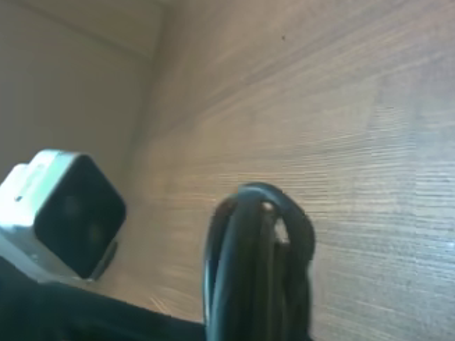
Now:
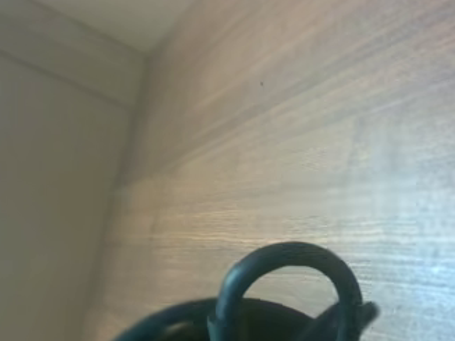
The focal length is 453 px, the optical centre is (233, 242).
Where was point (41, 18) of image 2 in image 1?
out of view
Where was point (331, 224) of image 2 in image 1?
[345, 191]
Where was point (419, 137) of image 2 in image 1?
[444, 100]
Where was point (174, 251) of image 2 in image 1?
[187, 211]
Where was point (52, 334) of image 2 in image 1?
hidden
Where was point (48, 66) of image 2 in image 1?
[65, 15]
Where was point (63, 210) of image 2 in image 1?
hidden
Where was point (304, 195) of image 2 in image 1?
[319, 159]
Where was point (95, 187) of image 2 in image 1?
[112, 143]
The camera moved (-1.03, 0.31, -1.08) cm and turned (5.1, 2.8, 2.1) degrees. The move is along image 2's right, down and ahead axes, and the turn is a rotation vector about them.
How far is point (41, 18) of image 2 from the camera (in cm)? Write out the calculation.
Same point in image 1: out of view, so can't triangulate
Estimated depth: about 75.6 cm
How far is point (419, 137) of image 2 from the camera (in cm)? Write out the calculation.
Same point in image 1: (444, 100)
Lens distortion: small
Corrected for the turn = (444, 100) rotated by (-5.1, -2.8, -2.1) degrees = (409, 139)
Disparity in x = 409 - 419 = -10 px
Pixels from centre = 409 - 233 = 176 px
Depth = (focal length * move right - pixels from centre * move ahead) / disparity = (453 * (-1.03) - 176 * (-1.08)) / (-10) = (-466.59 - (-190.08)) / (-10) = -276.51 / (-10) = 27.7 cm
